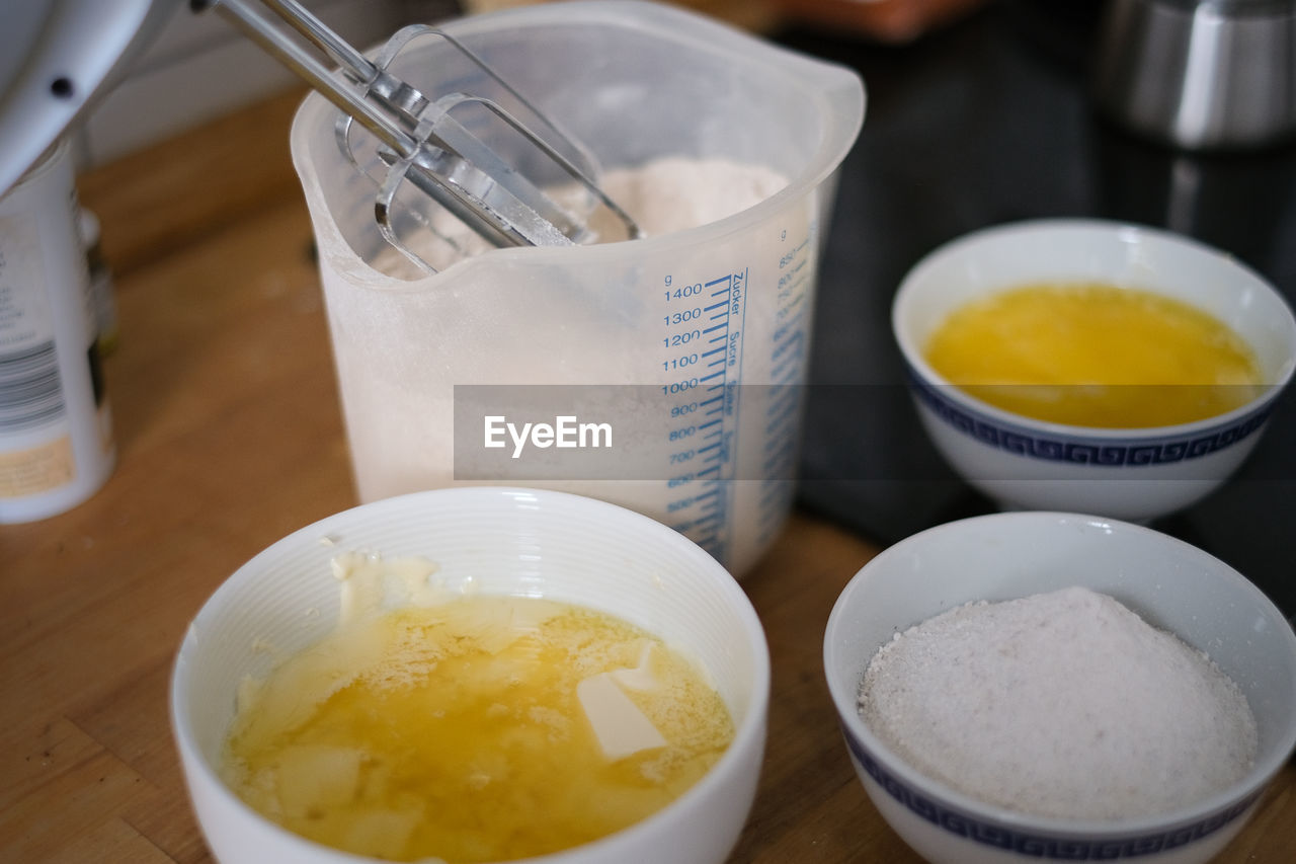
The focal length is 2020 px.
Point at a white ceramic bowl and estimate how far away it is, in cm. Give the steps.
Location: (498, 566)
Edge pixels: (181, 649), (762, 638)
Span in pixels = √((762 - 181)² + (649 - 638)²) = 581 px
Physical span ≈ 15.2 cm
Distance = focal length · physical span / span in pixels = 2020 · 15.2 / 581 = 52.8 cm
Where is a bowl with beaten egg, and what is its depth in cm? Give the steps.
Location: (472, 689)
Edge pixels: (171, 699), (767, 679)
Span in pixels = √((767 - 171)² + (699 - 679)²) = 596 px
Physical span ≈ 15.3 cm
Distance = focal length · physical span / span in pixels = 2020 · 15.3 / 596 = 51.9 cm
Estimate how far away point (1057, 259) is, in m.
0.669
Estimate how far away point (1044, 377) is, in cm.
62.2
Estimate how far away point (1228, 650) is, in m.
0.526
